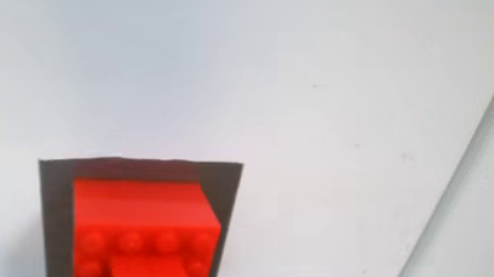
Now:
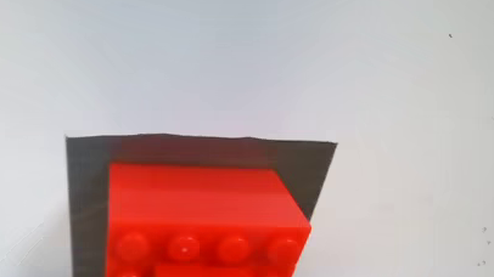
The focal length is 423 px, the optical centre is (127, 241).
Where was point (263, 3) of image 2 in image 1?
[182, 64]
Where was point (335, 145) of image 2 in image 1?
[242, 165]
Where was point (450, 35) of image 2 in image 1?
[320, 85]
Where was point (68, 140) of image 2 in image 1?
[41, 162]
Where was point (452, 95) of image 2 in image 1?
[325, 127]
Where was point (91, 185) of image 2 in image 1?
[59, 196]
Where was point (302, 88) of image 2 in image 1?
[215, 123]
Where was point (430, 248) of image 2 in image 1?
[324, 241]
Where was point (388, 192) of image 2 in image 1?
[287, 199]
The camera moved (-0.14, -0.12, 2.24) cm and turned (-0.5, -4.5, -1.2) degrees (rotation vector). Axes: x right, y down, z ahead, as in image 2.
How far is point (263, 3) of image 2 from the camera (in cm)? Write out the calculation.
Match in image 1: (182, 64)
Lens distortion: small
Corrected for the turn = (182, 64) rotated by (0.5, 4.5, 1.2) degrees = (220, 59)
Shift in y = 59 - 3 = 56 px
Pixels from centre = 59 - 241 = -182 px
Depth = (focal length × move down - pixels from centre × move ahead) / shift = (423 × (-0.12) - (-182) × 2.24) / 56 = (-50.76 - (-407.68)) / 56 = 356.92 / 56 = 6.4 cm
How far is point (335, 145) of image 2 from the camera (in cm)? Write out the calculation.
Match in image 1: (242, 165)
Lens distortion: small
Corrected for the turn = (242, 165) rotated by (0.5, 4.5, 1.2) degrees = (280, 162)
Shift in x = 280 - 335 = -55 px
Pixels from centre = 280 - 127 = 153 px
Depth = (focal length × move right - pixels from centre × move ahead) / shift = (423 × (-0.14) - 153 × 2.24) / (-55) = (-59.22 - 342.72) / (-55) = -401.94 / (-55) = 7.3 cm
